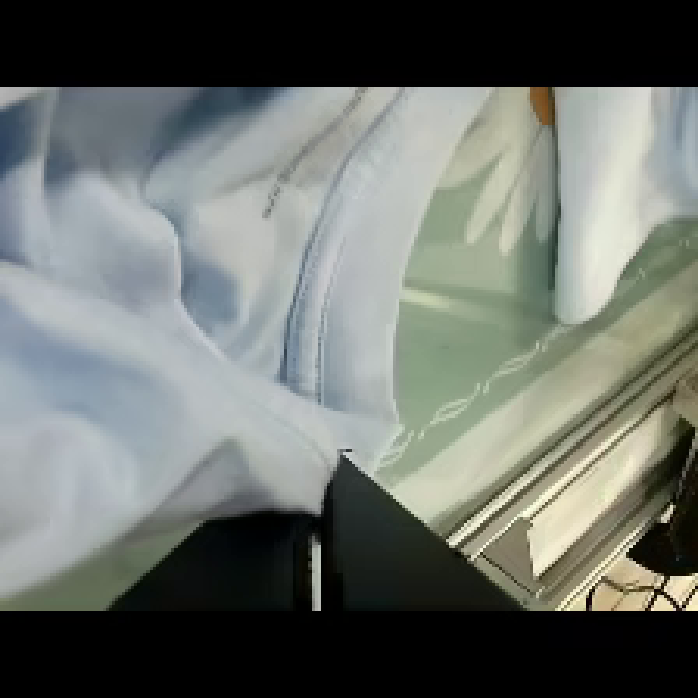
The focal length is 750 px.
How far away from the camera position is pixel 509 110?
0.747ft

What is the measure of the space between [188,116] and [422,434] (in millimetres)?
164

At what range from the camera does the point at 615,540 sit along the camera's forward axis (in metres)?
0.502

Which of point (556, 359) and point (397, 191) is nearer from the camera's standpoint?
point (397, 191)

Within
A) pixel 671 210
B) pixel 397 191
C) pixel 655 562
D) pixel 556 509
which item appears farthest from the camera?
pixel 655 562

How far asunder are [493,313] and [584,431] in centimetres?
14.0

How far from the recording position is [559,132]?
0.243 m

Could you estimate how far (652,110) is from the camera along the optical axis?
0.259 m

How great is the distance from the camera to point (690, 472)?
19.91 inches

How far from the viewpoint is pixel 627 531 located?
0.511m

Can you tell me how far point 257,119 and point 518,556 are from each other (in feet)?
0.903

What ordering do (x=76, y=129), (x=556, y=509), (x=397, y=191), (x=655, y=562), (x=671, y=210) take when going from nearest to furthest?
(x=76, y=129)
(x=397, y=191)
(x=671, y=210)
(x=556, y=509)
(x=655, y=562)

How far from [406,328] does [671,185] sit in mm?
135

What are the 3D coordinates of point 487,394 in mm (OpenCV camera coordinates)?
(65, 13, 302)

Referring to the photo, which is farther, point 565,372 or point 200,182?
point 565,372

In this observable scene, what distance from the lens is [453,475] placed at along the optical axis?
314 millimetres

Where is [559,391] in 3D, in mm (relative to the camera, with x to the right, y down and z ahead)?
(108, 14, 346)

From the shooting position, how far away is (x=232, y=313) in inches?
7.00

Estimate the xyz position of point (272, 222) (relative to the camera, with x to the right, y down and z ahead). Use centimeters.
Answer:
(-1.3, -3.3, 17.9)

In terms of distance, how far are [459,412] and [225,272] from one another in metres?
0.148

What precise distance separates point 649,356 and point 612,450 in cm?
5.5

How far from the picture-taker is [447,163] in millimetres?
210

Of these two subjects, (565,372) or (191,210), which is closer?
(191,210)
